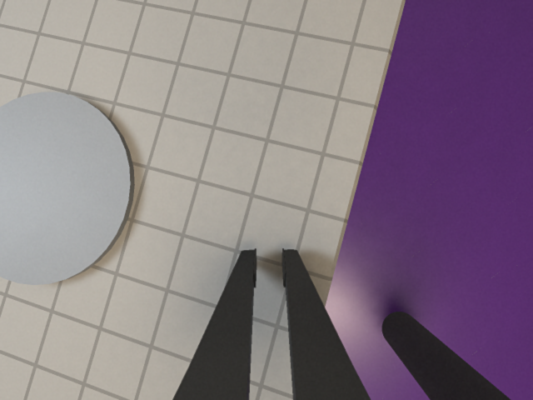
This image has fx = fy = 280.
the coaster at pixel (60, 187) left-right relation to gripper: left
forward distance from the gripper tips along the tool axis to the coaster: 3 centimeters
the spot at pixel (22, 29) lateral position vs fingertips: 14 centimeters to the left
the spot at pixel (298, 138) lateral side vs the fingertips: right
forward gripper travel left to the spot at pixel (22, 29): 9 centimeters
the spot at pixel (256, 148) distance from fingertips: 5 centimeters
